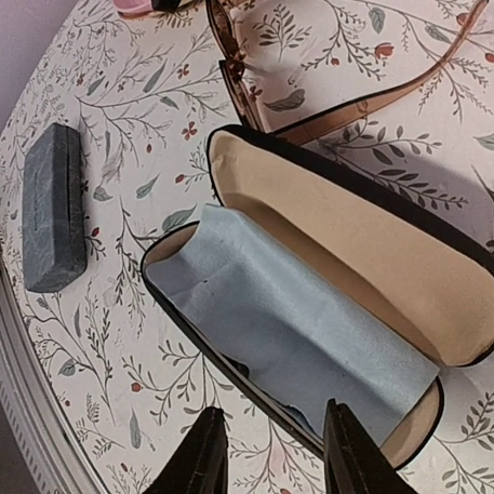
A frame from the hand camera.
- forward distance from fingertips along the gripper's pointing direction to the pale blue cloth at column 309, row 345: 0.060 metres
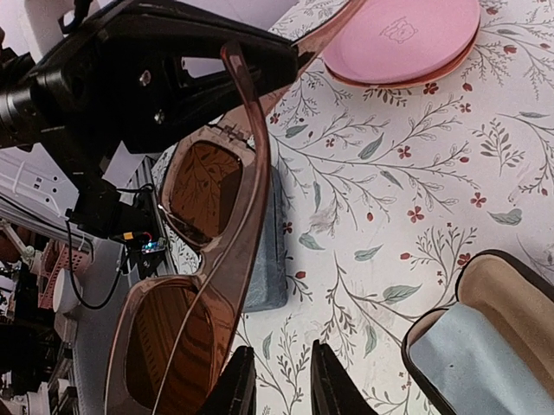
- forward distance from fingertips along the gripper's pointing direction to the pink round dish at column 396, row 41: 0.274 metres
